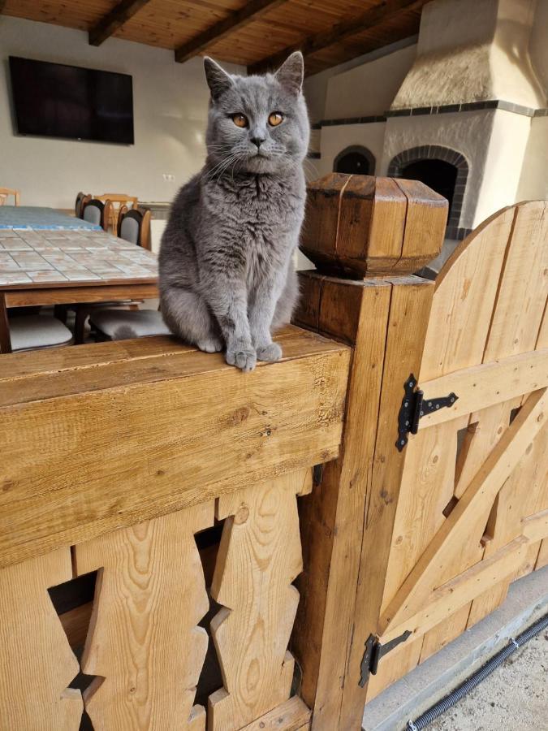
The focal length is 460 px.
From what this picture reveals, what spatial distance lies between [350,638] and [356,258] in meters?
0.70

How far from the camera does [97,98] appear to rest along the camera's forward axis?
5.51 m

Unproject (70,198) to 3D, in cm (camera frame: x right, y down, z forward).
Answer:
(-251, -205, 570)

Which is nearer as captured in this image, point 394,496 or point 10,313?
point 394,496

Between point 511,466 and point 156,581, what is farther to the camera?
point 511,466

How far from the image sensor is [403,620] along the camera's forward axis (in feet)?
3.16

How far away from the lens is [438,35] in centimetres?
440

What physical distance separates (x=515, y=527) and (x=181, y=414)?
1049 millimetres

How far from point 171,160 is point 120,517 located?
21.5 feet

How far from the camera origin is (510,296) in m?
0.87

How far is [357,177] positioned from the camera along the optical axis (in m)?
0.65

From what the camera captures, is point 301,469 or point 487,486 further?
point 487,486

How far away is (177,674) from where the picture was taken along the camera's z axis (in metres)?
0.71

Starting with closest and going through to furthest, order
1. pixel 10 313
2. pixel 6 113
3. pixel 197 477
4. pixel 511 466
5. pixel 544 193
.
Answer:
pixel 197 477 → pixel 511 466 → pixel 10 313 → pixel 544 193 → pixel 6 113

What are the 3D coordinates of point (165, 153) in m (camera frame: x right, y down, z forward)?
(-1.45, -2.83, 6.19)

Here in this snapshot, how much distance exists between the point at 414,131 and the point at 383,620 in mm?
4761

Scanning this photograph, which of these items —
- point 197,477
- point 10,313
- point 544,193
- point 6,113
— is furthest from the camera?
point 6,113

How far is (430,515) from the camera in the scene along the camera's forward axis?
97 cm

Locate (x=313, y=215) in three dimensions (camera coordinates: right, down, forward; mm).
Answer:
(62, -232, 717)

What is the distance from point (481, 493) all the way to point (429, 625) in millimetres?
324

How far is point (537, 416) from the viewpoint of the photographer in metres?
1.06

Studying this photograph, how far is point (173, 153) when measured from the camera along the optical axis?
20.5ft

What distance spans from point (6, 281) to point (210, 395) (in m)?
1.44
